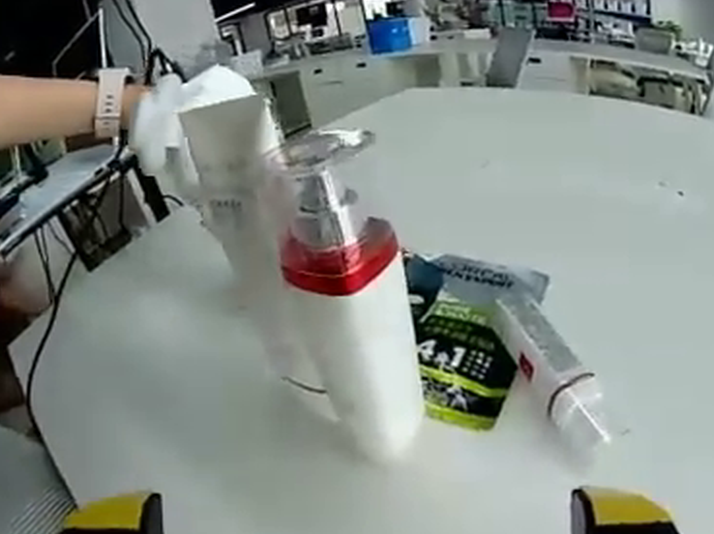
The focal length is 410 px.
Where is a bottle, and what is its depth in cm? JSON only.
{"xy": [341, 258], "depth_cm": 14.1}
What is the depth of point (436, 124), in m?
0.690
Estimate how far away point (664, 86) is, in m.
2.488
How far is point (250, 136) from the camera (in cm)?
13.7
